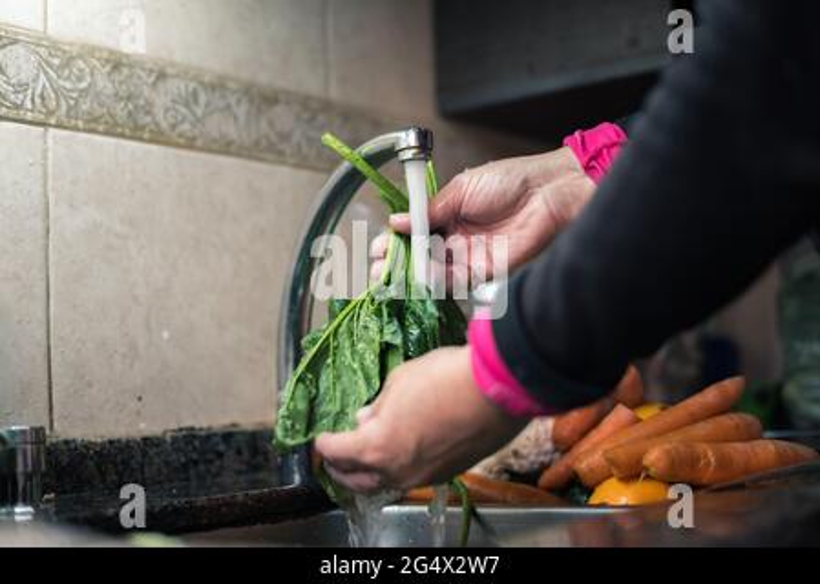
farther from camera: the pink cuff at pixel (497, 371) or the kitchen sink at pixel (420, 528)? the kitchen sink
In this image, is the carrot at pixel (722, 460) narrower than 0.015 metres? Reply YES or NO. NO
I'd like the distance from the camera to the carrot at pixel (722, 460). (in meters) approximately 1.63 metres
